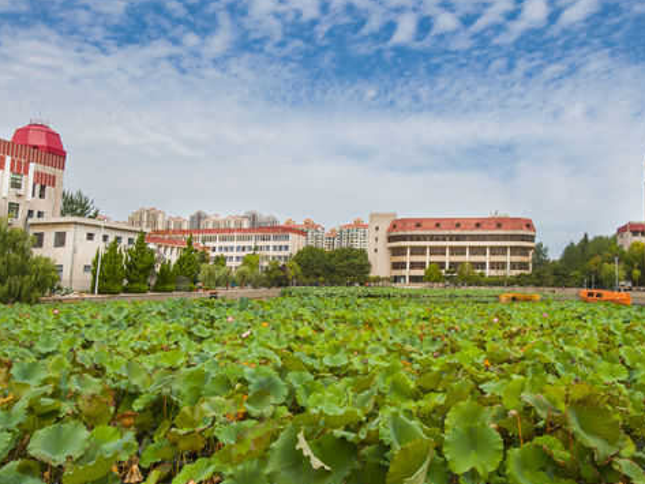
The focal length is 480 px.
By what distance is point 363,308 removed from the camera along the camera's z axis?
25.6 feet

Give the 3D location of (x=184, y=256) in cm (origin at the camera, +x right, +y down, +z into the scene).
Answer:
(-1103, 133, 4134)

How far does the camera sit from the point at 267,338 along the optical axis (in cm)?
387

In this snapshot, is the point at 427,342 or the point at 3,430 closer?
the point at 3,430

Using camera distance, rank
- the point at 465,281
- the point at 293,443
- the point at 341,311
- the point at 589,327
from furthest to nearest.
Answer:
the point at 465,281
the point at 341,311
the point at 589,327
the point at 293,443

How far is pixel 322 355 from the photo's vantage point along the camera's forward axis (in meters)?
2.98

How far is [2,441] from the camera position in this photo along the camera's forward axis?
5.58 ft

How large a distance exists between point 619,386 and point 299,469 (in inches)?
64.3

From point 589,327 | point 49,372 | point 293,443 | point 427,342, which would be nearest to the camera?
point 293,443

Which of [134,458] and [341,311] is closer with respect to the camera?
[134,458]

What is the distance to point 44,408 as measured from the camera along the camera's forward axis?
78.8 inches

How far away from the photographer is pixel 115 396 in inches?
106

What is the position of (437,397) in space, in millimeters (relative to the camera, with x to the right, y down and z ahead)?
(444, 598, 1792)

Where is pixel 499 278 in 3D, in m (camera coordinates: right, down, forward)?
(24.51, 5.14, 63.74)

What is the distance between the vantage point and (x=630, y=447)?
1312mm

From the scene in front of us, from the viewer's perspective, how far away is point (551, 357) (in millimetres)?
2642

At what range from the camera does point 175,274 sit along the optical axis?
122 feet

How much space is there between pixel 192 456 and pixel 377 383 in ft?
2.74

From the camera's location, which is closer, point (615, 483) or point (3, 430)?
point (615, 483)

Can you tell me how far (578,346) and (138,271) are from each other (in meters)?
34.5

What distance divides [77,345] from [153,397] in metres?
1.91

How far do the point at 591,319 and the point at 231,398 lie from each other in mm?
5451

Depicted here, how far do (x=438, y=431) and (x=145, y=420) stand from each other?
148 centimetres
